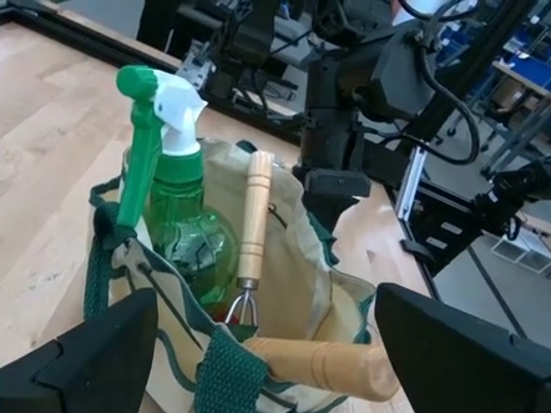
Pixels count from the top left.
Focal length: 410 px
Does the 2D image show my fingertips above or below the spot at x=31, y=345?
Above.
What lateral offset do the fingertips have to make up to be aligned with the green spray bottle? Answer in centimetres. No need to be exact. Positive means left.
+3
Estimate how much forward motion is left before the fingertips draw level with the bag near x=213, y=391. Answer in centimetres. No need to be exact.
2
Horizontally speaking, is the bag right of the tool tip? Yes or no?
No.
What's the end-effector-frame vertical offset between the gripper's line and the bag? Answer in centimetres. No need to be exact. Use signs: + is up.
-5
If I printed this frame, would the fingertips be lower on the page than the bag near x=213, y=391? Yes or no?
No.
